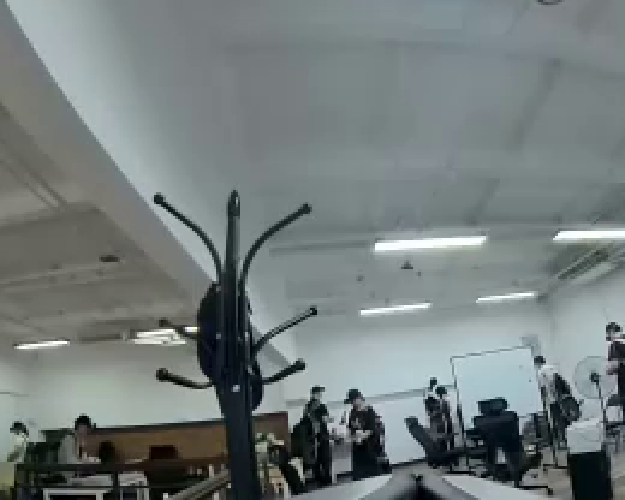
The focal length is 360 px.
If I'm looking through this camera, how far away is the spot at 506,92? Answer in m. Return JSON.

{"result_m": 2.65}

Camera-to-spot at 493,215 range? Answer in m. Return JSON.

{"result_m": 4.27}

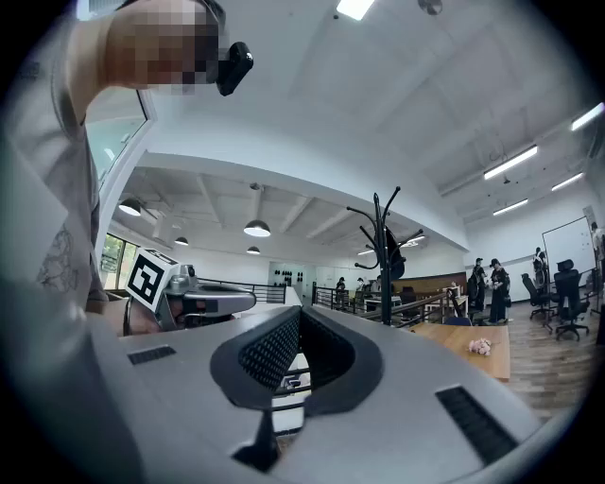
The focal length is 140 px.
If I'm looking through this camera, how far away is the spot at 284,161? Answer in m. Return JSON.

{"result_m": 1.18}

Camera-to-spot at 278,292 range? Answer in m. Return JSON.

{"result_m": 6.07}

